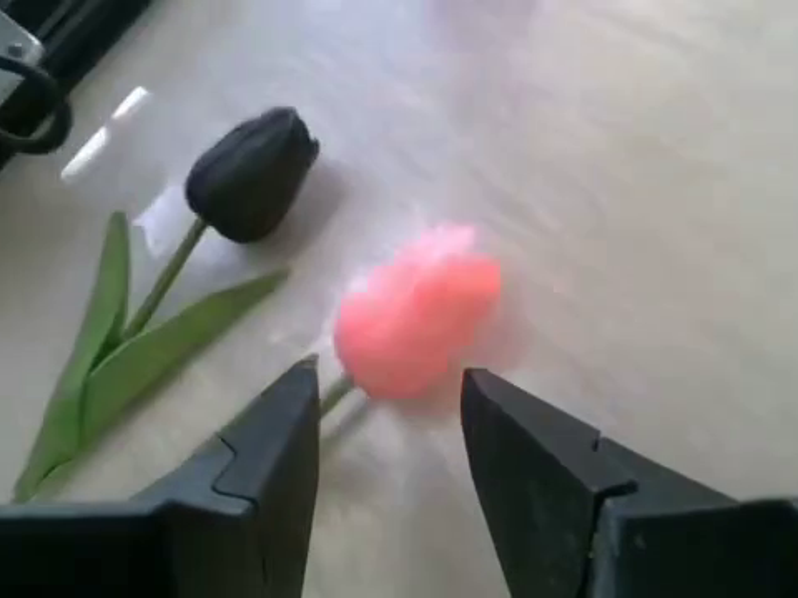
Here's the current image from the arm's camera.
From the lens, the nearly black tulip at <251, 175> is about 16.1 centimeters away.
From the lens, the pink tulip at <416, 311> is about 13.5 centimeters away.
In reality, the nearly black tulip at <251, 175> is 2.9 centimeters wide.
